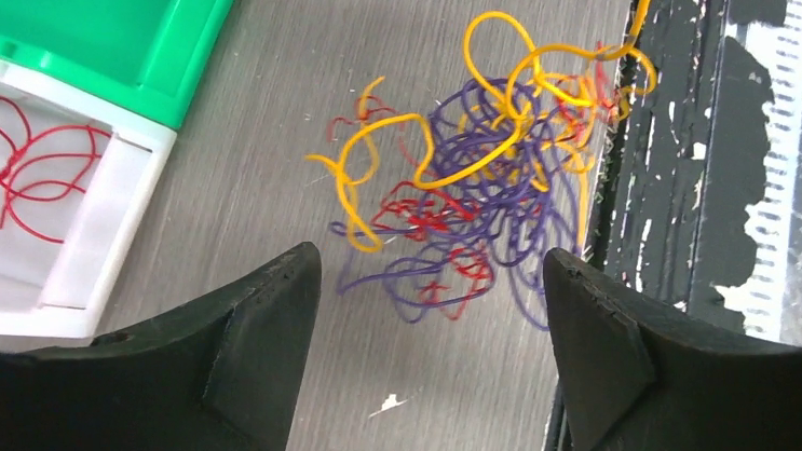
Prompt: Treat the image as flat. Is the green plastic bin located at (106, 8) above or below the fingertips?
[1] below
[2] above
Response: [2]

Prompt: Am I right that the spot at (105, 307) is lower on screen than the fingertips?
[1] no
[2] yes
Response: [2]

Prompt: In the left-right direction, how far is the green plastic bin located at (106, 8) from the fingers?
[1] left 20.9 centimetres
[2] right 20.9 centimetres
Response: [1]

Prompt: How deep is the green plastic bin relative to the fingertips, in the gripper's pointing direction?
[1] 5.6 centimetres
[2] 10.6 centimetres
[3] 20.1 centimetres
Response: [3]

